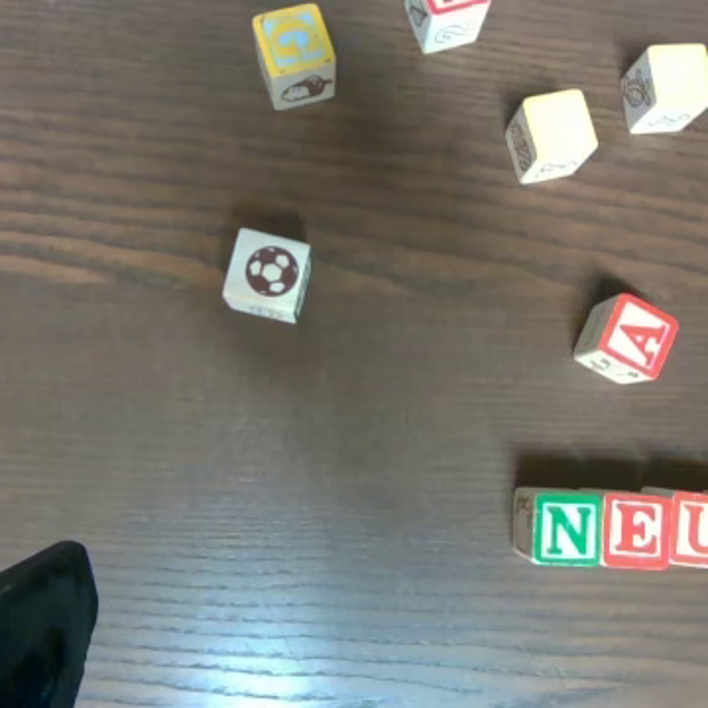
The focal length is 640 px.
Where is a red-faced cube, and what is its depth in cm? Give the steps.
Location: (626, 337)
Opposite edges: (587, 320), (666, 360)
Apparent size = √((666 - 587)² + (360 - 320)²) = 89 px
Real size ≈ 3.8 cm
Depth = focal length × real size / apparent size = 640 × 3.8 / 89 = 27.3 cm
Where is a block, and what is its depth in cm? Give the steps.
Location: (290, 30)
Opposite edges: (260, 65), (330, 48)
Apparent size = √((330 - 260)² + (65 - 48)²) = 72 px
Real size ≈ 3.2 cm
Depth = focal length × real size / apparent size = 640 × 3.2 / 72 = 28.4 cm
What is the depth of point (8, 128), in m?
0.289
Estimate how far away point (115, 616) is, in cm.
26.8
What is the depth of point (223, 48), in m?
0.306
